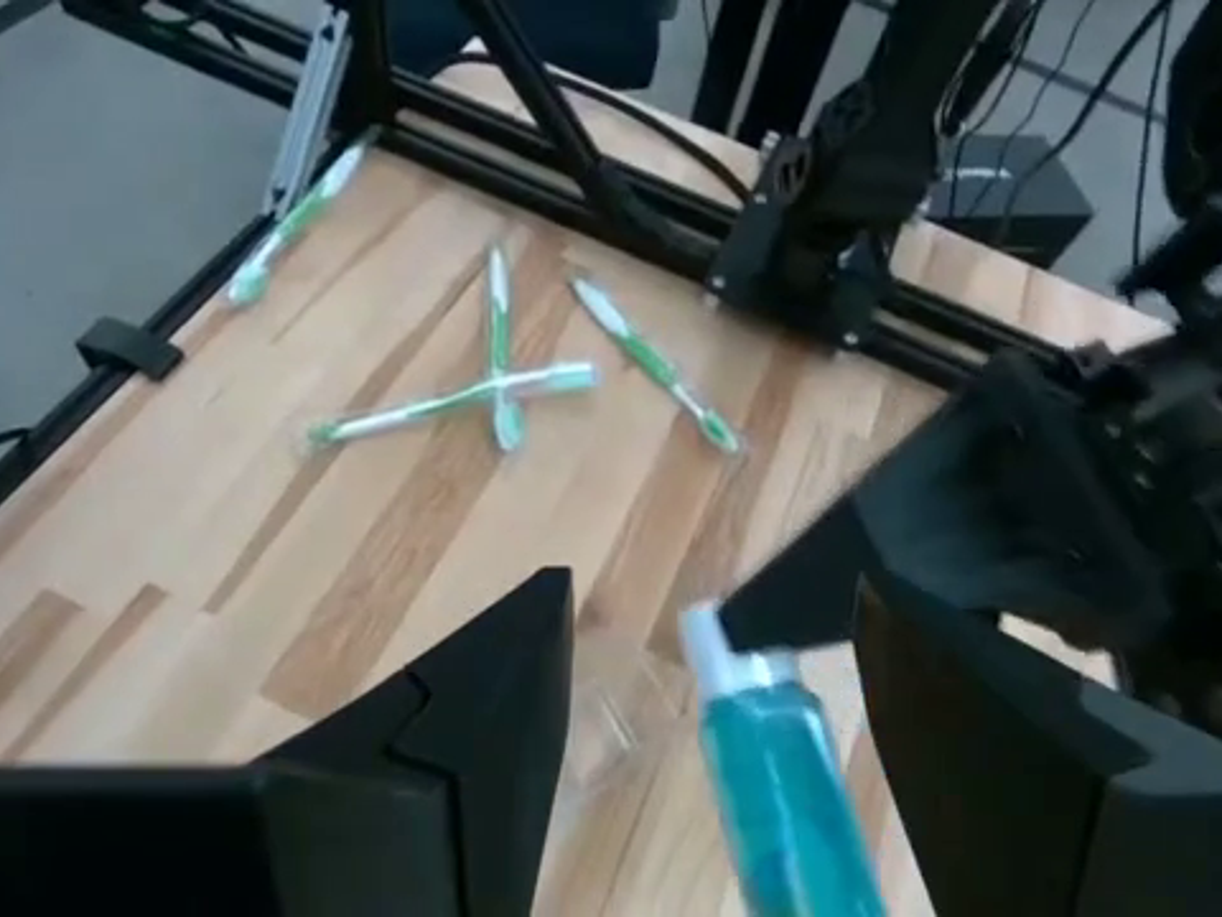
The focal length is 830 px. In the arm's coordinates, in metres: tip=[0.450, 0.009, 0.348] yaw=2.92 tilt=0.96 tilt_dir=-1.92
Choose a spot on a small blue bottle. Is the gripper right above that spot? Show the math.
Small blue bottle: at (793, 829)
Spot straight below the gripper: (523, 897)
Offset right in the picture ≈ 0.031 m
Offset up in the picture ≈ -0.017 m, ignoring height (the point only appears above the landing spot because of the viewpoint)
Picture right, in the arm's axes = (cos(yaw), sin(yaw)) = (cos(2.92), sin(2.92)) = (-0.976, 0.220)
Picture up, in the arm's axes = (-sin(yaw), cos(yaw)) = (-0.220, -0.976)
Move = offset right × picture right + offset up × picture up = 0.031 × (-0.976, 0.220) + (-0.017) × (-0.220, -0.976) = (-0.027, 0.023) m
New position = tip + move = (0.450, 0.009) + (-0.027, 0.023) = (0.423, 0.032) m
Length of the move = √((-0.027)² + 0.023²) = 0.035 m
Lined up (within 0.02 m)? 0.035 ≥ 0.02, so no
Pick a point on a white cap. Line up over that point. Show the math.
White cap: at (729, 673)
Spot straight below the gripper: (523, 897)
Offset right in the picture ≈ 0.019 m
Offset up in the picture ≈ 0.012 m
Picture right, in the arm's axes = (cos(yaw), sin(yaw)) = (cos(2.92), sin(2.92)) = (-0.976, 0.220)
Picture up, in the arm's axes = (-sin(yaw), cos(yaw)) = (-0.220, -0.976)
Move = offset right × picture right + offset up × picture up = 0.019 × (-0.976, 0.220) + 0.012 × (-0.220, -0.976) = (-0.021, -0.008) m
New position = tip + move = (0.450, 0.009) + (-0.021, -0.008) = (0.429, 0.001) m
Length of the move = √((-0.021)² + (-0.008)²) = 0.022 m
Lined up before moving (within 0.02 m)? 0.022 ≥ 0.02, so no
